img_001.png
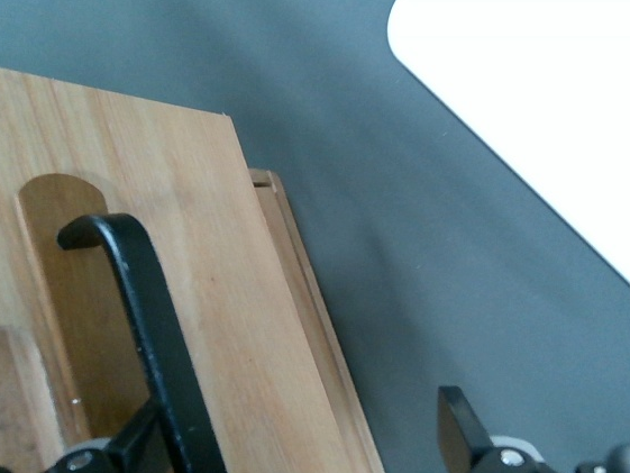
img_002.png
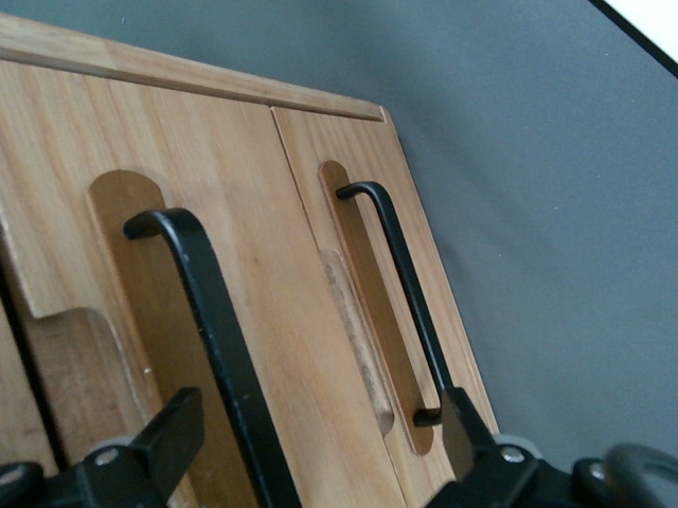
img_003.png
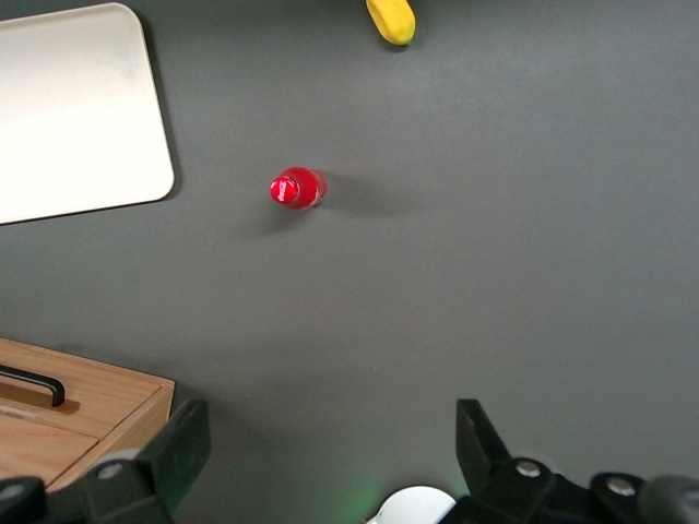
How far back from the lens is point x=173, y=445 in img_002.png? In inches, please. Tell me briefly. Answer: Point x=173, y=445 in img_002.png sits about 4.7 inches away.
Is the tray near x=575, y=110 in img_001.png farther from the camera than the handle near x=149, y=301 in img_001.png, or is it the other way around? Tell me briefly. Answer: Probably the tray.
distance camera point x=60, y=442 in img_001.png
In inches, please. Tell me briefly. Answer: It's about 5.4 inches away.
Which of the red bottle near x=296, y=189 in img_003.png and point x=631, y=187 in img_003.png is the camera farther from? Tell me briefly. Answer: Point x=631, y=187 in img_003.png, I'd say.
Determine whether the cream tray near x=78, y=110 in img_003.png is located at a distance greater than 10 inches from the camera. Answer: yes
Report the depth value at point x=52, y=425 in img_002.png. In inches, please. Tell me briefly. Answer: I'd say 4.8 inches.
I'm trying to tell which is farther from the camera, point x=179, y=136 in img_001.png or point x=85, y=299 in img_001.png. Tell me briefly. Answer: Point x=179, y=136 in img_001.png is more distant.
